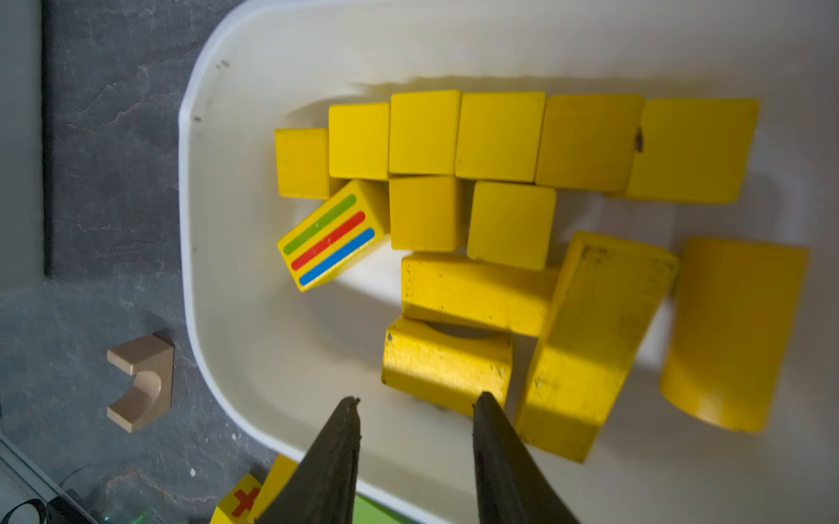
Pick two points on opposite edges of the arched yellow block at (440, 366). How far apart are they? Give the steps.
True span: about 5.9 cm
Opposite edges: (384, 358), (510, 378)
Span in the image = sqrt((510 - 384)^2 + (378 - 358)^2) = 128 px
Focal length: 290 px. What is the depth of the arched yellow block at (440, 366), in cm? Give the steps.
Distance from the camera = focal length * true span / span in the image = 290 * 5.9 / 128 = 13.4 cm
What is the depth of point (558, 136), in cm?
10.8
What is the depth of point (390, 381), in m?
0.144
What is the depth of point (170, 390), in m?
0.249
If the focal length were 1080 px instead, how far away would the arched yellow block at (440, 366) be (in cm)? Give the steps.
Distance from the camera = focal length * true span / span in the image = 1080 * 5.9 / 128 = 49.8 cm
